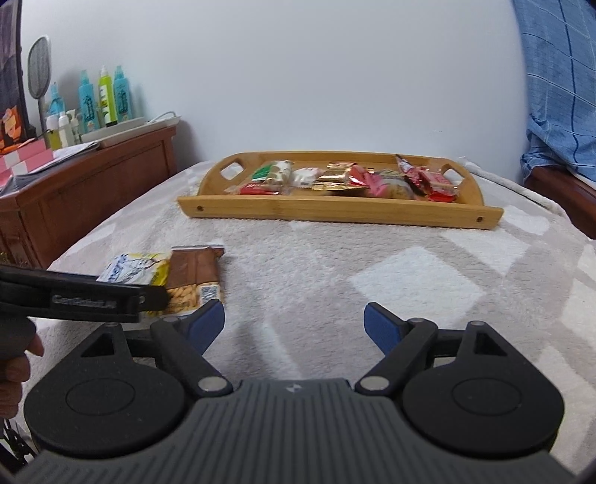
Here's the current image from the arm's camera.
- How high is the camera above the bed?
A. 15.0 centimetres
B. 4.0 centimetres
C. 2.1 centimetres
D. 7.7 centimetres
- A
